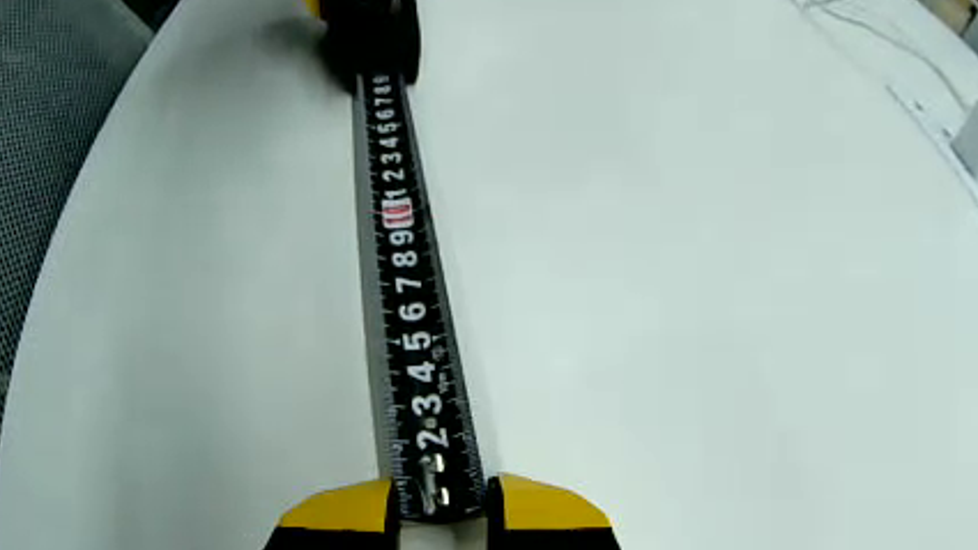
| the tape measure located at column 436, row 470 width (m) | 0.025 |
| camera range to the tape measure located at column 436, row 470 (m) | 0.117 |
